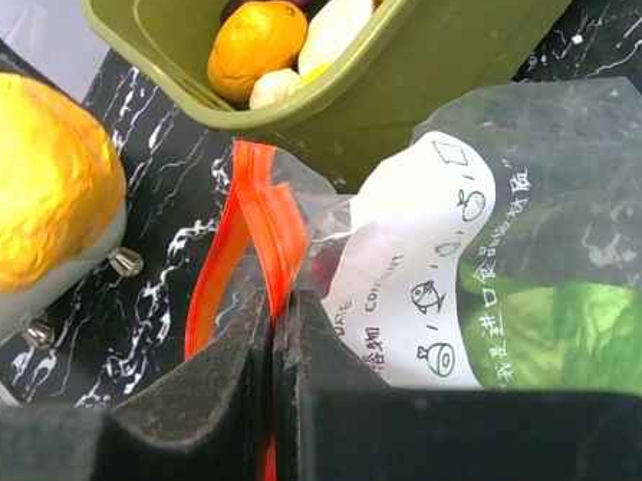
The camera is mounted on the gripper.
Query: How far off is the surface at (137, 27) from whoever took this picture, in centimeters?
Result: about 45.0 cm
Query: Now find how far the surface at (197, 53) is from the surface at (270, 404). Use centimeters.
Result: about 42.1 cm
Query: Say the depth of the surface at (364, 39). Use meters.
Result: about 0.274 m
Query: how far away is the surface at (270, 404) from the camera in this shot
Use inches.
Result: about 4.9 in
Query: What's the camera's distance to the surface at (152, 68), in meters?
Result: about 0.353 m
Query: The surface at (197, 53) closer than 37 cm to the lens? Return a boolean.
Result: false
